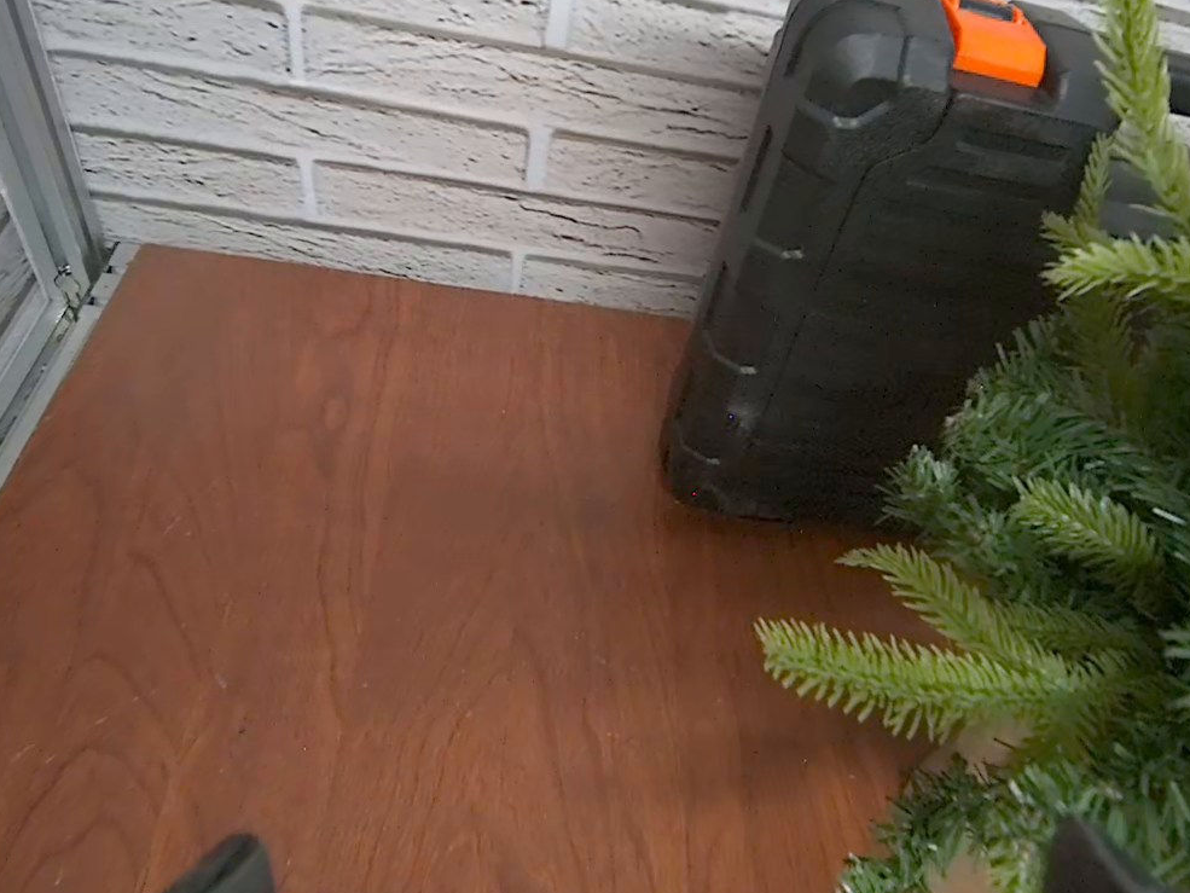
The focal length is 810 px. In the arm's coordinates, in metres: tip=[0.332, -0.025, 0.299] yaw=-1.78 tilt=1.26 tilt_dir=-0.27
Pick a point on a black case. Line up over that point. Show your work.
Black case: at (877, 273)
Going straight down, the gripper lands: below the picture
Offset right in the picture ≈ 0.111 m
Offset up in the picture ≈ 0.248 m
Picture right, in the arm's axes = (cos(yaw), sin(yaw)) = (cos(-1.78), sin(-1.78)) = (-0.208, -0.978)
Picture up, in the arm's axes = (-sin(yaw), cos(yaw)) = (0.978, -0.208)
Move = offset right × picture right + offset up × picture up = 0.111 × (-0.208, -0.978) + 0.248 × (0.978, -0.208) = (0.219, -0.160) m
Goal = tip + move = (0.332, -0.025) + (0.219, -0.160) = (0.551, -0.185) m
Distance to move = √(0.219² + (-0.160)²) = 0.271 m
Lined up before moving (within 0.02 m)? 0.271 ≥ 0.02, so no
